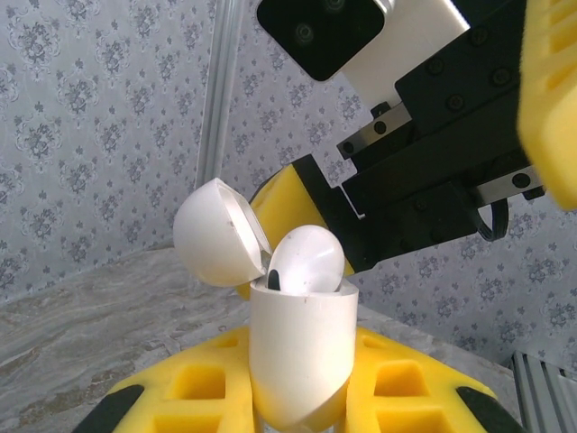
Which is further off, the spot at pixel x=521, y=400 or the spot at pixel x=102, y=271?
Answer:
spot at pixel x=102, y=271
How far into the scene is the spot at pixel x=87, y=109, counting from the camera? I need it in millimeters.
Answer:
551
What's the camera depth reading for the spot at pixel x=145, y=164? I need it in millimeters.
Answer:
693
